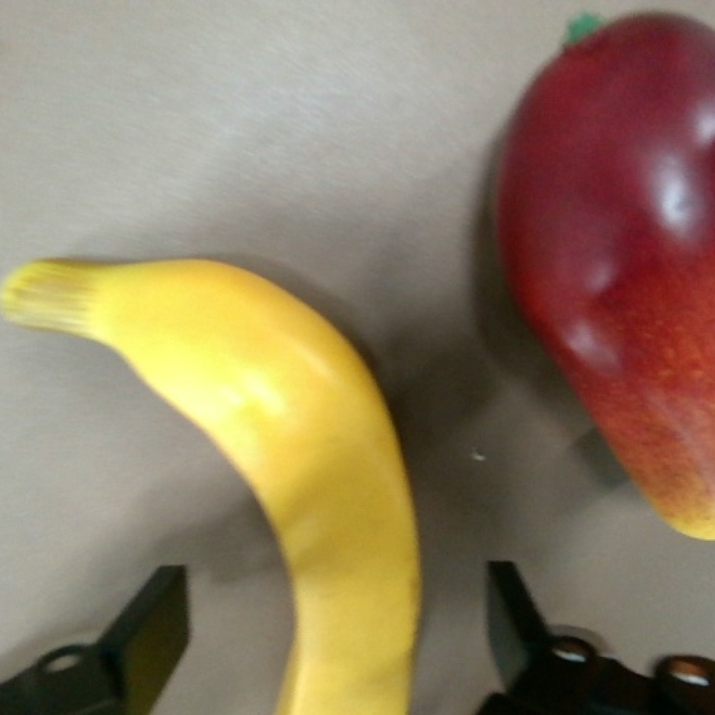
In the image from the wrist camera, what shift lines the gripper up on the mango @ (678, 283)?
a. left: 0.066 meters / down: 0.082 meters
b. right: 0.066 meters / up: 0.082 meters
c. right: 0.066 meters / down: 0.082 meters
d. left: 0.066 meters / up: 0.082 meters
b.
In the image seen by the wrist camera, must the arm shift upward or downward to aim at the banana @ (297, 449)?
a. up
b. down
a.
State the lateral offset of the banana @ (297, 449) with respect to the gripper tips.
left: 0.007 meters
